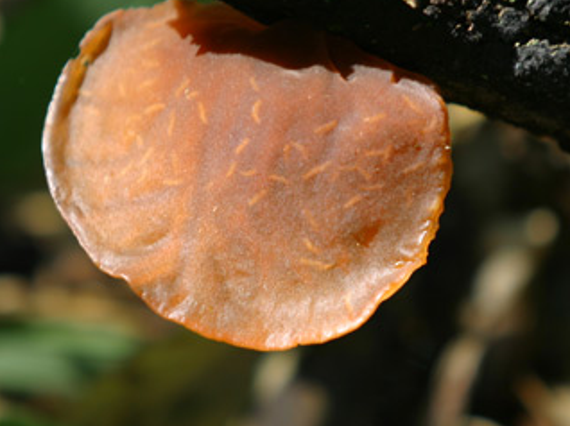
Does the width of the orange-brown fungus cap exceed 20 mm?
A: No B: Yes
=> B
What is the distance between the camera and the green leaf seen at (13, 90)?
A: 650 mm B: 246 mm C: 1056 mm D: 400 mm
=> B
What's the distance between the green leaf seen at (13, 90) and the orange-brown fungus cap seen at (246, 169)?
A: 55 mm B: 116 mm
=> B
